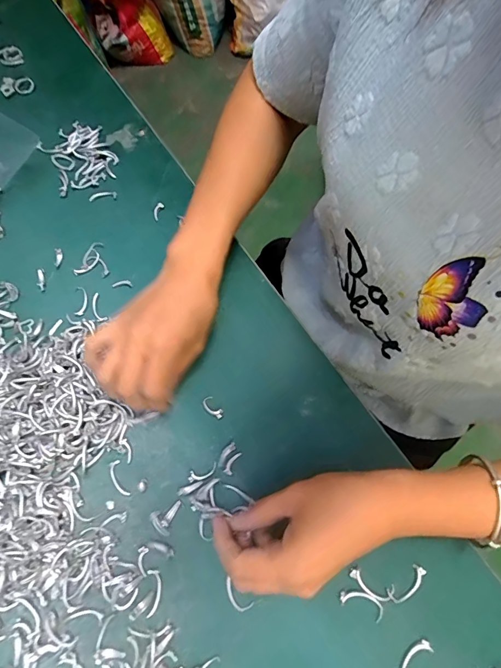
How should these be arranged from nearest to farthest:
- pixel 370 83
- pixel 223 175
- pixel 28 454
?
pixel 370 83 < pixel 28 454 < pixel 223 175

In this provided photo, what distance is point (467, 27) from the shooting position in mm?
186

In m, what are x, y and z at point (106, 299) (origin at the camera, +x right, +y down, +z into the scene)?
(-0.138, -0.033, 0.378)

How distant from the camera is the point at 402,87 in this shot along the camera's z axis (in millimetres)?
210

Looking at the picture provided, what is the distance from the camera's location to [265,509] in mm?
271

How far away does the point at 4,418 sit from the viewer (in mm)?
324

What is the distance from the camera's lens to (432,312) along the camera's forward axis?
0.24 m

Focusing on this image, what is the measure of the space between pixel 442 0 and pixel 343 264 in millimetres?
158

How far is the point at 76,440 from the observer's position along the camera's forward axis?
0.32 m

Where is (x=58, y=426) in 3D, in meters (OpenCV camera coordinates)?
(-0.158, 0.076, 0.327)

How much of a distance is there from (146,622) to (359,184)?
33.2 centimetres

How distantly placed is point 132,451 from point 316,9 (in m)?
0.35

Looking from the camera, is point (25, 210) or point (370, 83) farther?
point (25, 210)

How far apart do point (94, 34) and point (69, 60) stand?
1.24 metres

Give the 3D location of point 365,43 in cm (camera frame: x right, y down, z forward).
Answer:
(6.6, -16.6, 22.6)

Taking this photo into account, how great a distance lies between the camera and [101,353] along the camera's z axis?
30.7cm

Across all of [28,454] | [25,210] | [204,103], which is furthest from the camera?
[204,103]

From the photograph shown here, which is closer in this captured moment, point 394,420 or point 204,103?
point 394,420

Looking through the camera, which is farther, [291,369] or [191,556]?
[291,369]

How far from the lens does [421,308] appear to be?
0.24m

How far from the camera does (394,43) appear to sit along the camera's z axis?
0.21m

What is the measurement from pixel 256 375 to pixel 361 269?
134 millimetres

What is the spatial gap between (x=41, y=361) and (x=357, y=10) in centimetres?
34.1
